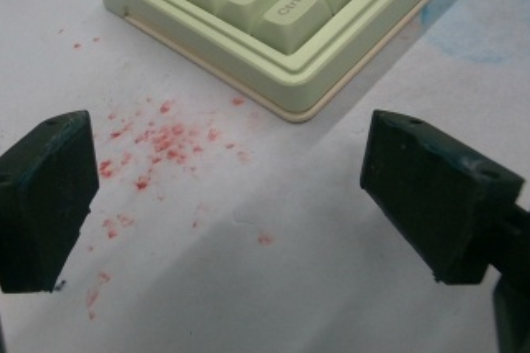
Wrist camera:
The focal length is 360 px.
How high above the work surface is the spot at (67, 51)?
About 0.0 centimetres
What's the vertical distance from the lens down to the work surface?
About 10.9 centimetres
